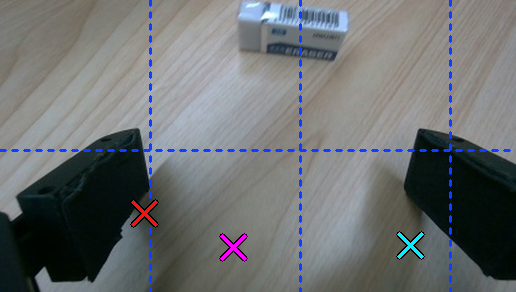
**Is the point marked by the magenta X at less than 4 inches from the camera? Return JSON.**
{"result": true}

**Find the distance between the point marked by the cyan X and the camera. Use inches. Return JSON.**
{"result_in": 3.5}

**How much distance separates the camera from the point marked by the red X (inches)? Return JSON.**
{"result_in": 3.6}

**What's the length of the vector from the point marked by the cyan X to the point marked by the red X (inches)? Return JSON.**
{"result_in": 3.6}

